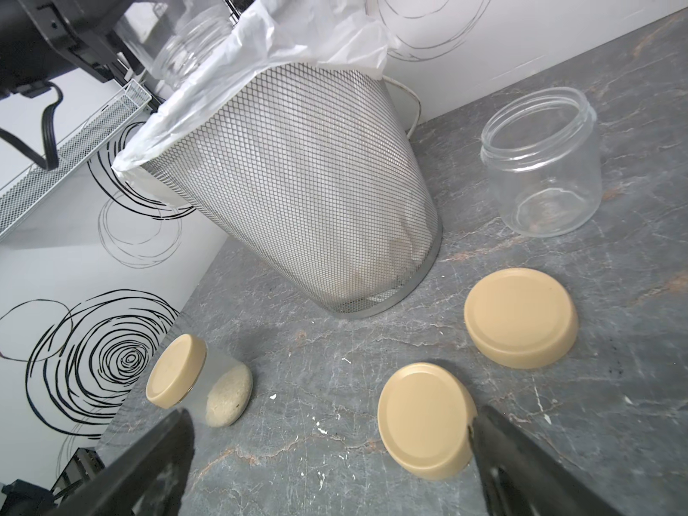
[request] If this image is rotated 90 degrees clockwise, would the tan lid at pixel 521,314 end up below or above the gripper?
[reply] below
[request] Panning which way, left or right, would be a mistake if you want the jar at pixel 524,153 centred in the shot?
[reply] left
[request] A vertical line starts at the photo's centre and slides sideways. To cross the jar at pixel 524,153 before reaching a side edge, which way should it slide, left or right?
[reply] right
